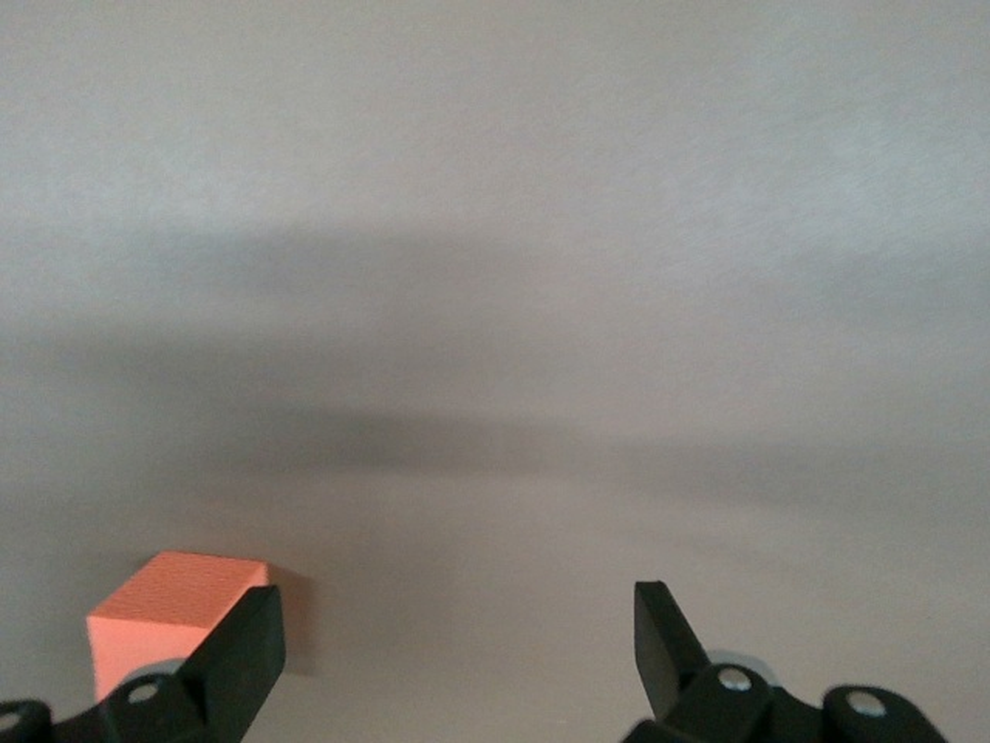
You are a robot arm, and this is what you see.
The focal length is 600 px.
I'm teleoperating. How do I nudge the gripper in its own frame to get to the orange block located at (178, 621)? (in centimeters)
The hand-frame displacement from the fingertips to the orange block located at (178, 621) is 14 cm left, 7 cm down and 11 cm forward.

